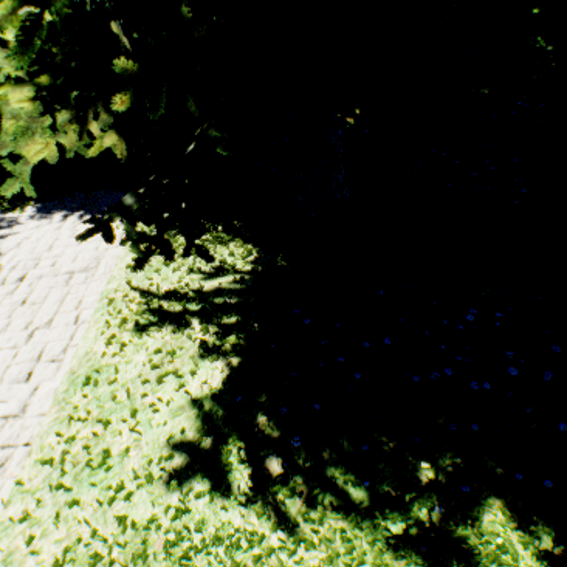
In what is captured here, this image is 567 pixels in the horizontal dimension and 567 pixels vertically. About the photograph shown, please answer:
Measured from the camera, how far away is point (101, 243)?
387 inches

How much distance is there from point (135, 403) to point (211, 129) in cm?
366

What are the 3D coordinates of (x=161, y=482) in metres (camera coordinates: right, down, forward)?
(-1.29, 1.99, 5.34)

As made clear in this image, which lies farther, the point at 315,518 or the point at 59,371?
the point at 59,371

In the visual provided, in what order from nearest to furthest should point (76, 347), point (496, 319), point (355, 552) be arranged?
1. point (355, 552)
2. point (496, 319)
3. point (76, 347)

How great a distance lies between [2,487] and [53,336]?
252 cm

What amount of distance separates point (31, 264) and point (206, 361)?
5.17m

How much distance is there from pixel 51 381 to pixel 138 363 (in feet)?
3.99

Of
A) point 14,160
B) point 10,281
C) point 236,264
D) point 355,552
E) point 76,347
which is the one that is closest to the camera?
point 355,552

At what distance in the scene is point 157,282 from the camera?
825 centimetres

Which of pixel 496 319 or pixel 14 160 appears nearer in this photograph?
pixel 496 319

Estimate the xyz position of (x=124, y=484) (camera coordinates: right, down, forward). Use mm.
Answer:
(-1670, 2012, 5300)

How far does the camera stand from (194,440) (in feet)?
18.7

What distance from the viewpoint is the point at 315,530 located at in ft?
15.8

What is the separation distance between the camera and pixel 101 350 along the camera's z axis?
23.3 ft

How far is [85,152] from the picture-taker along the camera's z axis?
665 cm

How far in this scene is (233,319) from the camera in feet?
24.0

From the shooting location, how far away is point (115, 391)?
641cm

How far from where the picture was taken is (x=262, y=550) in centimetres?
473

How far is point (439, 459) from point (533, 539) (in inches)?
34.9

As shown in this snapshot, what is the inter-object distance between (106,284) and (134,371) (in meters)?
2.44

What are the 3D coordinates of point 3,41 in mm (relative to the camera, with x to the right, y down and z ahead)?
(-3278, -2822, 5034)
